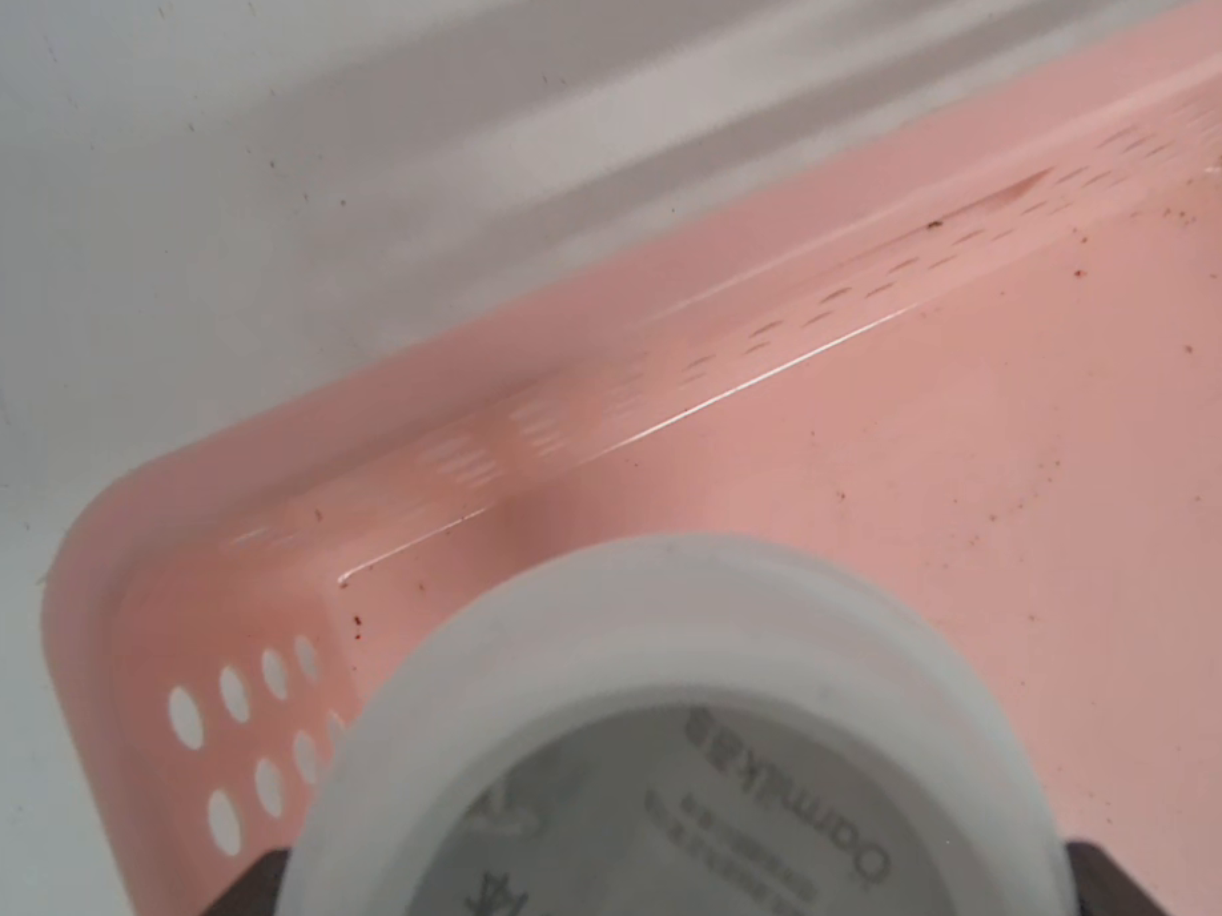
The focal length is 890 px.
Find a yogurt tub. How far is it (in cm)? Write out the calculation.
Pixel: (679, 860)
Edge pixels: (308, 818), (1052, 818)
Size in pixels = 1052 - 308 = 744 px
Physical size: about 6.6 cm
Depth = focal length * physical size / size in pixels = 890 * 6.6 / 744 = 7.9 cm
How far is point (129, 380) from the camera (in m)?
0.207
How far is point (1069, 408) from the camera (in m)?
0.216
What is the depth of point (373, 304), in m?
0.213
